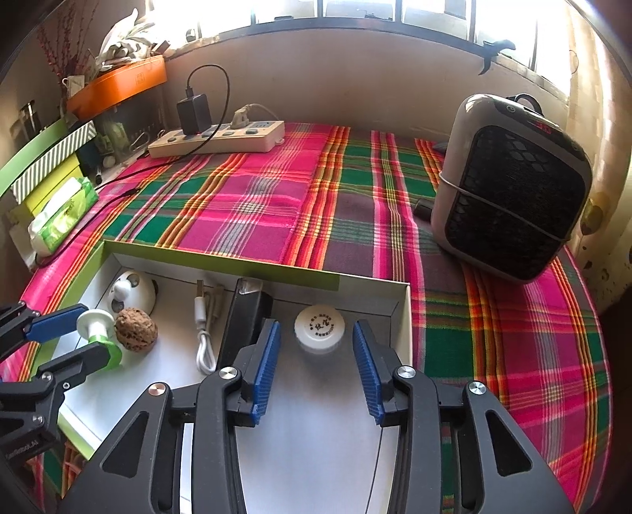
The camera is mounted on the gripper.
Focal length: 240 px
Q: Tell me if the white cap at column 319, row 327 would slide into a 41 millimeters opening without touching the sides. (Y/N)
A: Y
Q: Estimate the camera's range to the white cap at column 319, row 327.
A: 12.3 centimeters
